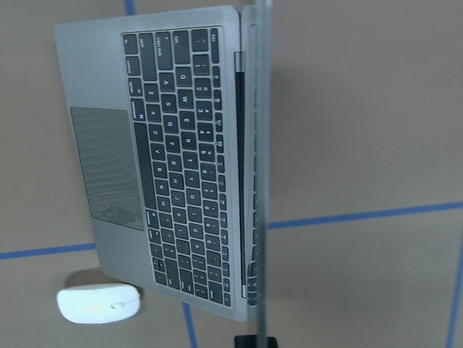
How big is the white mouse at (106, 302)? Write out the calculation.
True size ~ 10.7 cm
Edge pixels: (59, 308), (138, 299)
Size in pixels = sqrt((138 - 59)**2 + (308 - 299)**2) = 80 px
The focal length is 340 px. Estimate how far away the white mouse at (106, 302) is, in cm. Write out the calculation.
Depth = focal length * true size / size in pixels = 340 * 10.7 / 80 = 45.5 cm
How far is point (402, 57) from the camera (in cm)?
36.6
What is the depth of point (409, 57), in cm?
36.5
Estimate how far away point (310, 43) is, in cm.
36.2
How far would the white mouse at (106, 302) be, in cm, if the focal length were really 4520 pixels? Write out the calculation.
Depth = focal length * true size / size in pixels = 4520 * 10.7 / 80 = 604.5 cm
